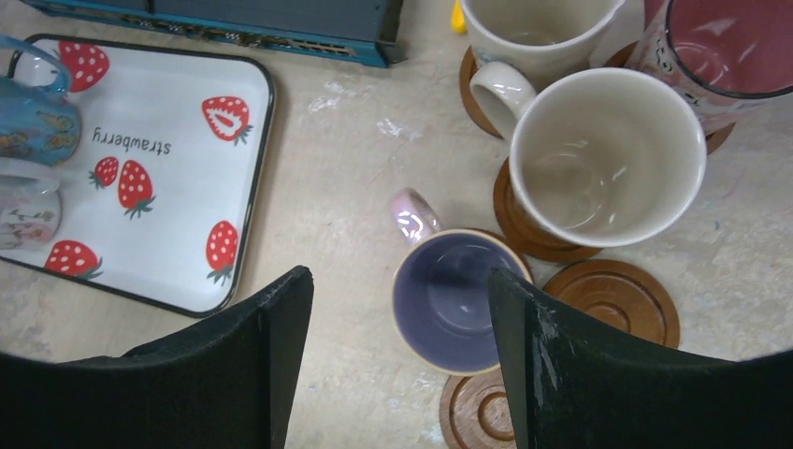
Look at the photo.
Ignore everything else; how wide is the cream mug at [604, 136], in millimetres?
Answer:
93 millimeters
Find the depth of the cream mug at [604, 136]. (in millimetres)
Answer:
272 millimeters
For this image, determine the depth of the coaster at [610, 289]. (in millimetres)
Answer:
328 millimeters
